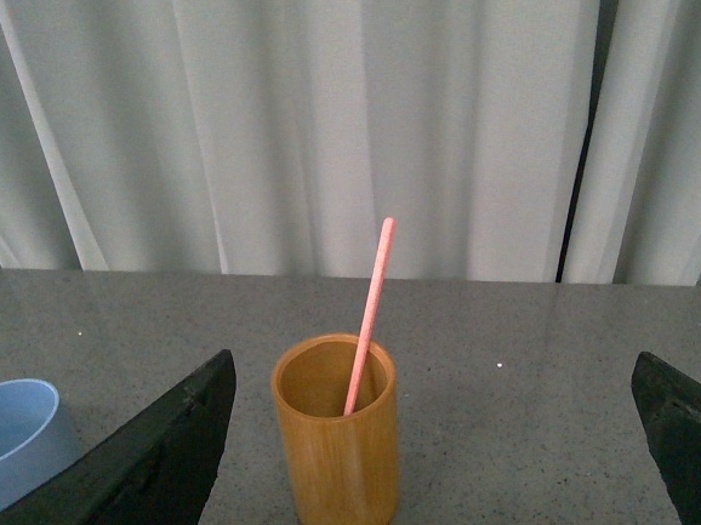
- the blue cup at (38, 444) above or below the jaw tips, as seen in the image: below
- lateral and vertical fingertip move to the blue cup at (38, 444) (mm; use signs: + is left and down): +232, +190
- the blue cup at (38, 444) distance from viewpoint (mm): 308
